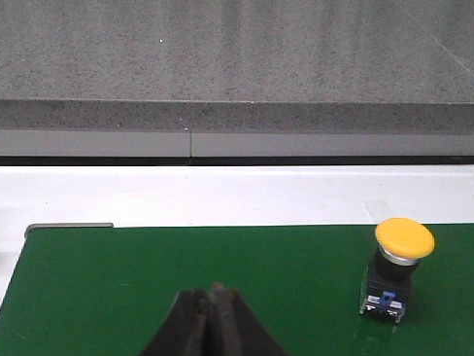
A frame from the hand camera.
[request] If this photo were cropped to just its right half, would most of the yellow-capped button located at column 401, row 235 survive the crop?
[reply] yes
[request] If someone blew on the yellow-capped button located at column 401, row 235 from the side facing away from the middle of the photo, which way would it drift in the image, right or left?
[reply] left
